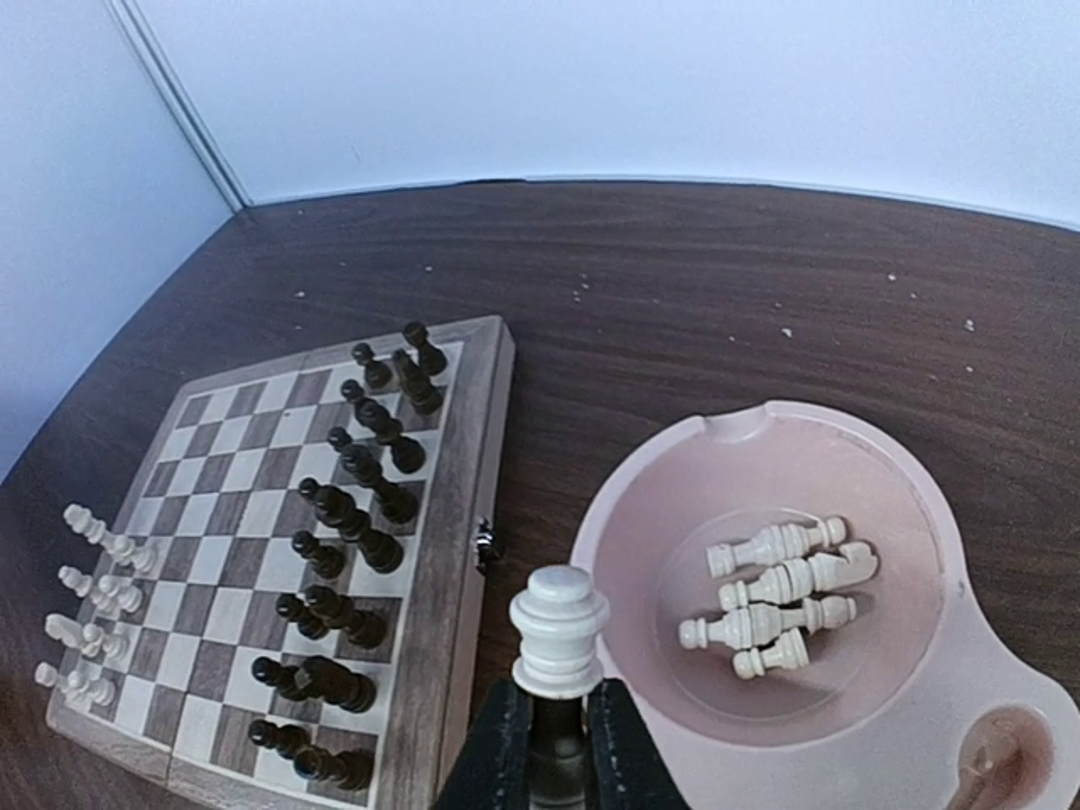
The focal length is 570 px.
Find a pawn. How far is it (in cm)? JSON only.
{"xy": [377, 372], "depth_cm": 32.2}
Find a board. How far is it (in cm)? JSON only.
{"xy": [215, 505], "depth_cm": 30.1}
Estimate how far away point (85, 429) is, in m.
0.48
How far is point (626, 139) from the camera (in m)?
0.46
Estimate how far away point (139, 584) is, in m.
0.28
